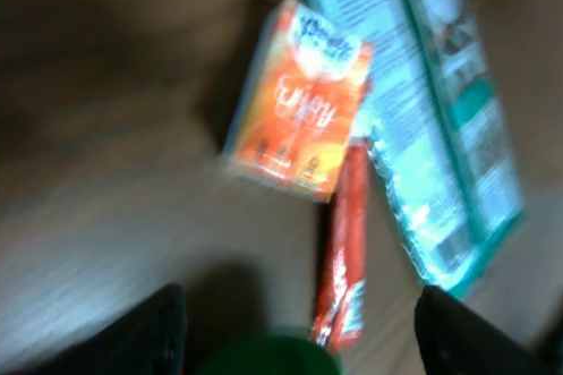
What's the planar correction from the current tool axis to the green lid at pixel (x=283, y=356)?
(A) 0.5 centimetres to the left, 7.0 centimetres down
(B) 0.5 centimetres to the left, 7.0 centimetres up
A
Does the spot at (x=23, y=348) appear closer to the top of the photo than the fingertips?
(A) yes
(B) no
B
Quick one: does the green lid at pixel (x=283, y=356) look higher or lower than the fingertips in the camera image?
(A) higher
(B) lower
B
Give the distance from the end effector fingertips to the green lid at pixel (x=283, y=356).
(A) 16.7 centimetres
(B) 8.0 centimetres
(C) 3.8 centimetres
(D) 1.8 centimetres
B
